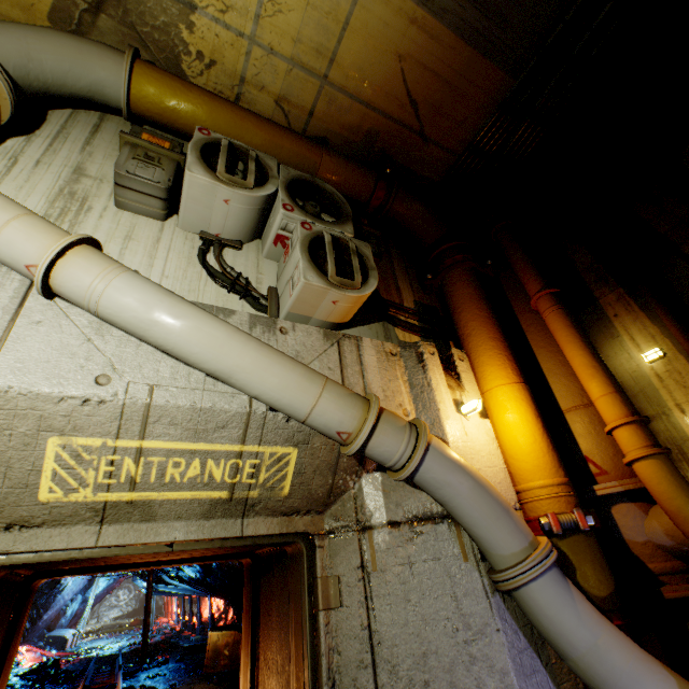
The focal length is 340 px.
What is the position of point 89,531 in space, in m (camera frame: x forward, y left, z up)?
(2.06, 1.52, -1.12)

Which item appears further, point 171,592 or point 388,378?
point 171,592

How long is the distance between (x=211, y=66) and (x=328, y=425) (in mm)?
4295

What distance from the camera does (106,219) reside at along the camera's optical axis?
9.82 ft

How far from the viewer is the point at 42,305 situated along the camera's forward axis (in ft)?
6.89

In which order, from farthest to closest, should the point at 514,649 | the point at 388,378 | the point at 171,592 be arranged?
1. the point at 171,592
2. the point at 388,378
3. the point at 514,649

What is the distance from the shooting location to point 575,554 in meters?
2.62

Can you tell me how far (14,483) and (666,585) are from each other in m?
4.55

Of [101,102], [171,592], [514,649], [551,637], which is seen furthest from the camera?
[171,592]

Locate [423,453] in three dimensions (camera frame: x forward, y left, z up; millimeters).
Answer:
(2299, -528, -729)

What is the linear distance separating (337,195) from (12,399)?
327 centimetres

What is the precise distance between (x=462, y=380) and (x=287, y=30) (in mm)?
4180

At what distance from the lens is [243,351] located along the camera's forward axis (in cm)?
218

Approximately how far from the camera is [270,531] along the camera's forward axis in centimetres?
252

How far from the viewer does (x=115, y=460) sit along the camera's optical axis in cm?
207

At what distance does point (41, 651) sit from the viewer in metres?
15.7

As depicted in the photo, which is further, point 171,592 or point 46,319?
point 171,592

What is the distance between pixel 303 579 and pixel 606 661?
1882mm

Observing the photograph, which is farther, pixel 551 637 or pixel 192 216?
pixel 192 216

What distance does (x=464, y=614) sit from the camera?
7.52ft

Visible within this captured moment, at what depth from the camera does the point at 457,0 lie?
12.1ft

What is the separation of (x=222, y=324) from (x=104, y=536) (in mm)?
1454

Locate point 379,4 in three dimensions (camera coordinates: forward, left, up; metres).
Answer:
(3.65, -0.37, 3.60)
